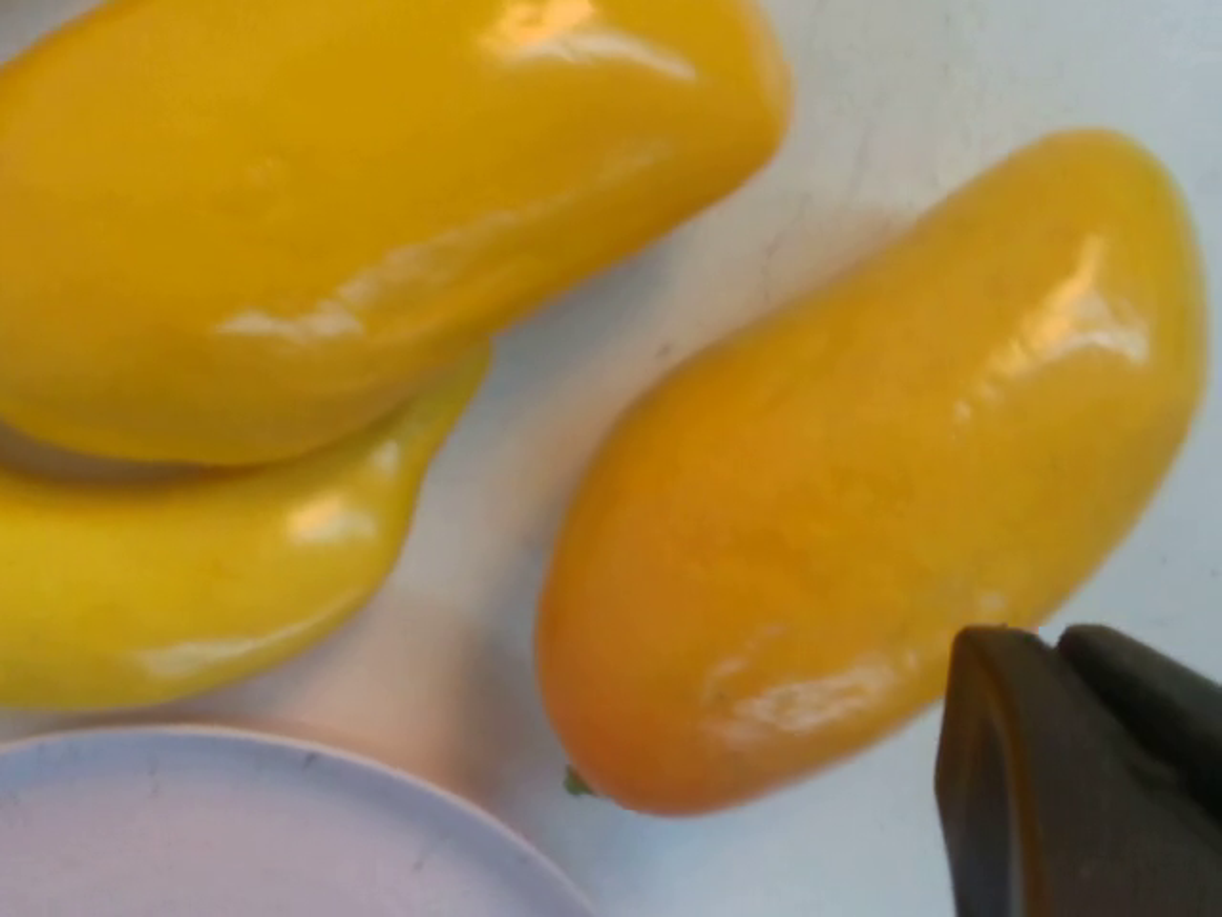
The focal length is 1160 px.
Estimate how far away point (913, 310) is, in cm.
15.6
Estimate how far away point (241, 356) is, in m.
0.142
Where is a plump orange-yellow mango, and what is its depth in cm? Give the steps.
Location: (919, 453)
Edge pixels: (546, 701), (1201, 283)
Size in the image = √((1201 - 546)² + (701 - 283)²) = 777 px
True size ≈ 10.8 cm
Depth = focal length · true size / size in the image = 1160 · 10.8 / 777 = 16.1 cm
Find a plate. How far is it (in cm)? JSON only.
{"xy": [134, 822], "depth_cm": 21.9}
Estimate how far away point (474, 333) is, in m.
0.154
